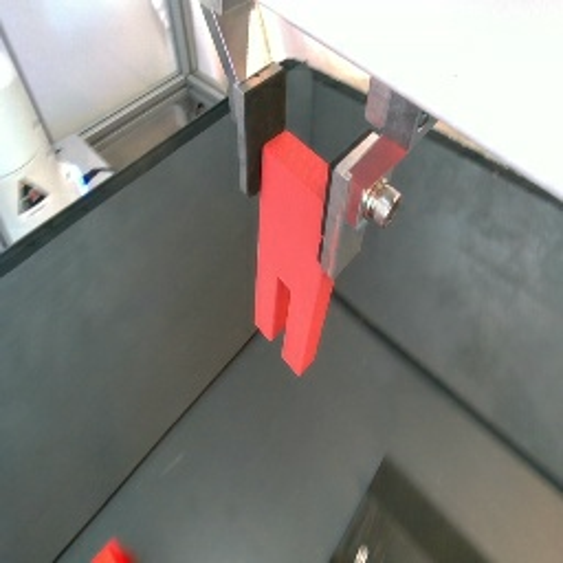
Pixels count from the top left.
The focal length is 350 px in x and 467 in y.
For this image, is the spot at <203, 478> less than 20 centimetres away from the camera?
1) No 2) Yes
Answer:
1
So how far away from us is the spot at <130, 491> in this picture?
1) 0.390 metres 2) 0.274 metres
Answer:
1
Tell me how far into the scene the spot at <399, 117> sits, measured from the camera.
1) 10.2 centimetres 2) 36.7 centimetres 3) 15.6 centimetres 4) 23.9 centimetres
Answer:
1
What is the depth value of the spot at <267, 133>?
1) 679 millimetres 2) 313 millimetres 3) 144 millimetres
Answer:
3
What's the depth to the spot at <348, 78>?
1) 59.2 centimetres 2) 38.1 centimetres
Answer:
1
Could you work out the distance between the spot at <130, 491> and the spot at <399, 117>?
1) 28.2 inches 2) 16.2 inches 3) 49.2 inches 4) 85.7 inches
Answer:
2
